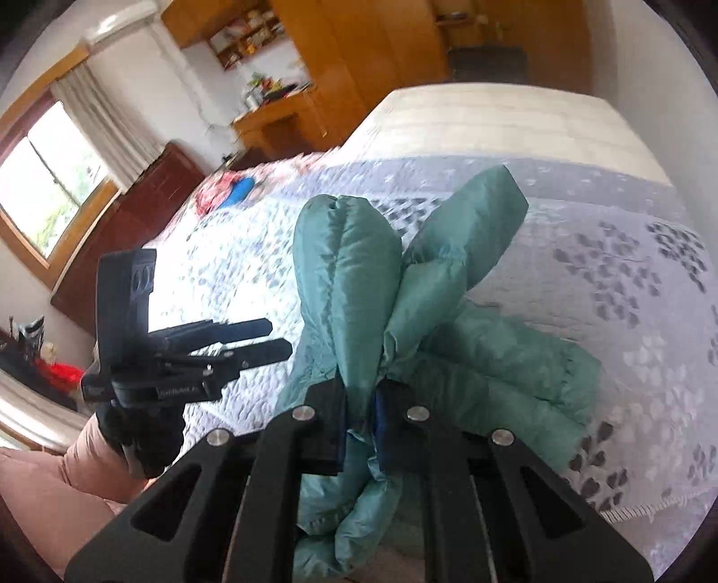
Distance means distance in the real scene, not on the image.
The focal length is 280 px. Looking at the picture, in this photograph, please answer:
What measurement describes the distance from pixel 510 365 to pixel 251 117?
3463 millimetres

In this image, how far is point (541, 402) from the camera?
0.210 meters

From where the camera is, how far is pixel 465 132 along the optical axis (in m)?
0.695

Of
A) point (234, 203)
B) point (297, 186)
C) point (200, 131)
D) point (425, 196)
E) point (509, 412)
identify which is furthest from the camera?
point (200, 131)

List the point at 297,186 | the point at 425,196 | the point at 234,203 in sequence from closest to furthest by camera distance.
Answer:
1. the point at 425,196
2. the point at 297,186
3. the point at 234,203

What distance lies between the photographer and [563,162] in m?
0.504

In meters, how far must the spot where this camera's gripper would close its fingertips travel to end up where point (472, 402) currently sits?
0.160

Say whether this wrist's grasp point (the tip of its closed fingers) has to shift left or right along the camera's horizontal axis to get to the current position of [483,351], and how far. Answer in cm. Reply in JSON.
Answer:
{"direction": "right", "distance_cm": 12.7}

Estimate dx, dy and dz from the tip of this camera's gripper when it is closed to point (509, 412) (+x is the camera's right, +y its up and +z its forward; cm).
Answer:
(14.3, -7.5, 8.5)

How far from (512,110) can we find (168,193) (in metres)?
2.899

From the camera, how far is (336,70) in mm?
1833

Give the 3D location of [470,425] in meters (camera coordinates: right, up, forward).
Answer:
(0.106, -0.122, 0.220)

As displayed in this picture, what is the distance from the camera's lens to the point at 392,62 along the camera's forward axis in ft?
5.259

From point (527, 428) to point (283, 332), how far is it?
381 millimetres

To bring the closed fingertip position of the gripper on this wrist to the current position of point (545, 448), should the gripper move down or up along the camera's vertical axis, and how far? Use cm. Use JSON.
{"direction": "down", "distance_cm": 11.0}

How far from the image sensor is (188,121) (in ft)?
7.498

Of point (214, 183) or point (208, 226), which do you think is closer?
point (208, 226)

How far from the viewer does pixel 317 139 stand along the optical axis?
8.566 ft

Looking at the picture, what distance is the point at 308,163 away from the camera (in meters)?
1.584

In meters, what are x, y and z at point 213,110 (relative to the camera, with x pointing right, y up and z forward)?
(-1.759, 2.268, 2.509)

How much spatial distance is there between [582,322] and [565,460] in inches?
9.08

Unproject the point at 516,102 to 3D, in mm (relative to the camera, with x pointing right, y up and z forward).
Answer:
(641, 766, 757)

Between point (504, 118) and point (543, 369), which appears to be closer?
point (543, 369)

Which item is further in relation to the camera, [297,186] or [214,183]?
[214,183]

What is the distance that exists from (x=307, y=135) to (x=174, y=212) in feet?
5.328

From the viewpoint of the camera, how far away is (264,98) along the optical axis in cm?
267.3

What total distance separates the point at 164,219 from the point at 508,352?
2949 mm
